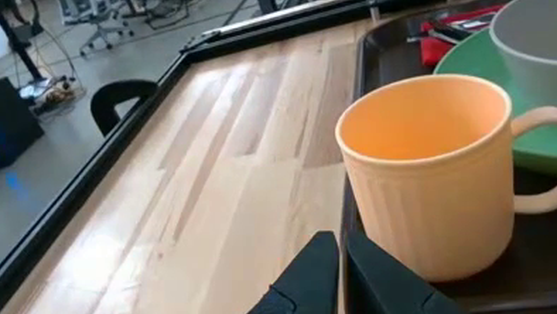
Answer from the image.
pixel [137, 113] distance to camera - 0.612 meters
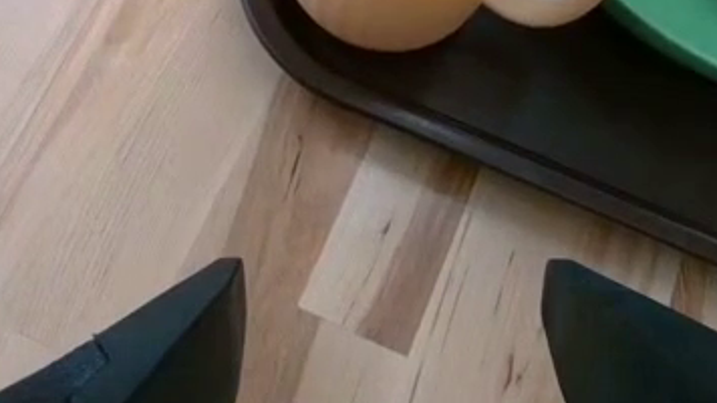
pixel [419, 337] distance to camera - 0.242 meters
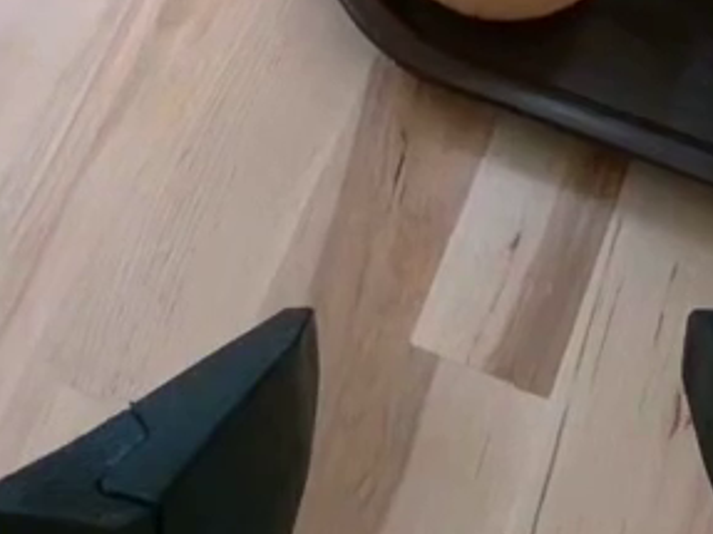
pixel [483, 507] distance to camera - 0.229 meters
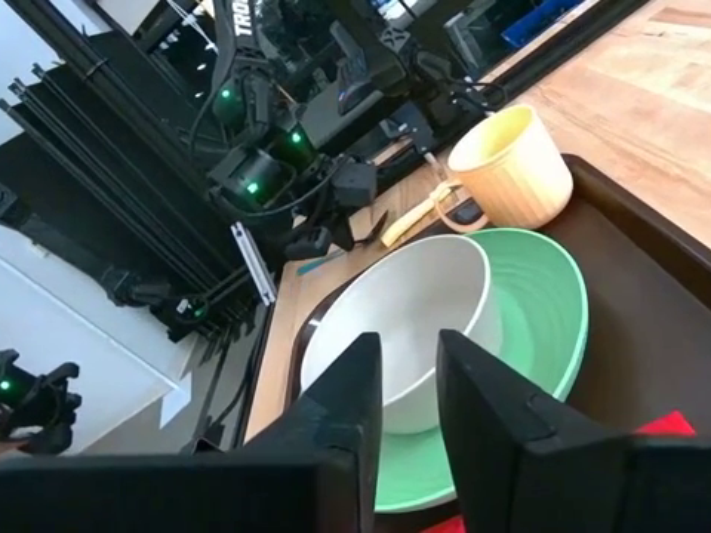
pixel [114, 354] distance to camera - 3.063 meters
